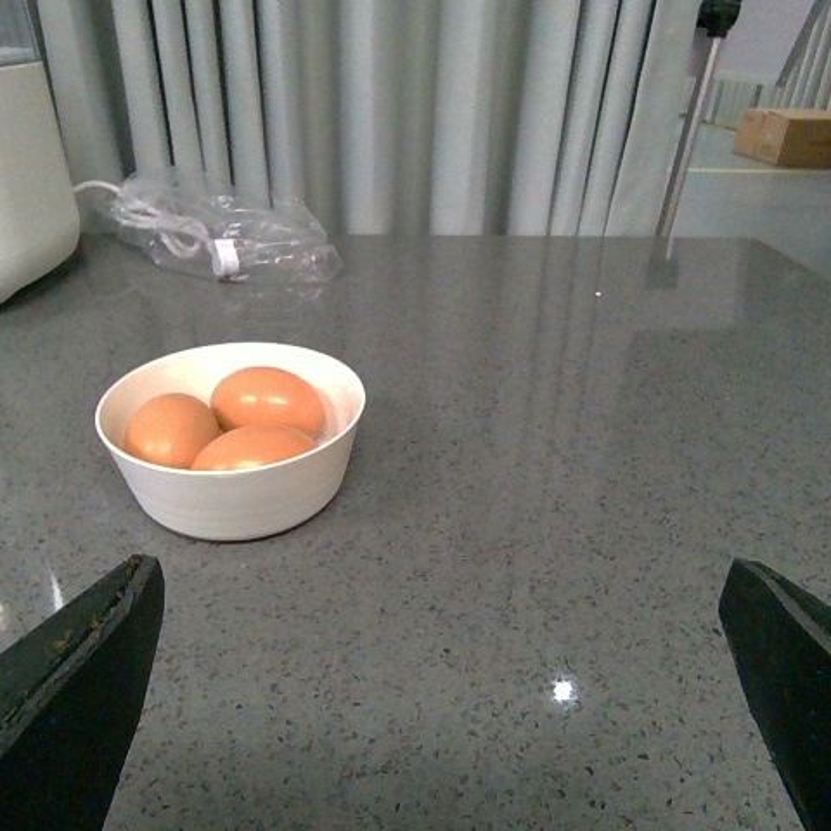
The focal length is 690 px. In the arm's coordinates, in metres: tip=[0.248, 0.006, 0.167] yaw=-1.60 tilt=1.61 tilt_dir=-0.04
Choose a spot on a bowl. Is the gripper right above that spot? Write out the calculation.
Bowl: at (264, 501)
Where the gripper would land: below the picture
Error right in the picture: about -0.054 m
Error up in the picture: about 0.150 m
Picture right, in the arm's axes = (cos(yaw), sin(yaw)) = (cos(-1.60), sin(-1.60)) = (-0.029, -1.000)
Picture up, in the arm's axes = (-sin(yaw), cos(yaw)) = (1.000, -0.029)
Move = error right * picture right + error up * picture up = -0.054 * (-0.029, -1.000) + 0.150 * (1.000, -0.029) = (0.152, 0.050) m
Target = tip + move = (0.248, 0.006) + (0.152, 0.050) = (0.400, 0.056) m
Distance to move = sqrt(0.152^2 + 0.050^2) = 0.160 m
Lined up (within 0.02 m)? 0.160 >= 0.02, so no
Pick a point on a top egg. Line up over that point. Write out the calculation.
Top egg: at (257, 393)
Where the gripper would land: below the picture
Error right in the picture: about -0.065 m
Error up in the picture: about 0.219 m
Picture right, in the arm's axes = (cos(yaw), sin(yaw)) = (cos(-1.60), sin(-1.60)) = (-0.029, -1.000)
Picture up, in the arm's axes = (-sin(yaw), cos(yaw)) = (1.000, -0.029)
Move = error right * picture right + error up * picture up = -0.065 * (-0.029, -1.000) + 0.219 * (1.000, -0.029) = (0.221, 0.059) m
Target = tip + move = (0.248, 0.006) + (0.221, 0.059) = (0.469, 0.065) m
Distance to move = sqrt(0.221^2 + 0.059^2) = 0.229 m
Lined up before moving (within 0.02 m)? 0.229 >= 0.02, so no
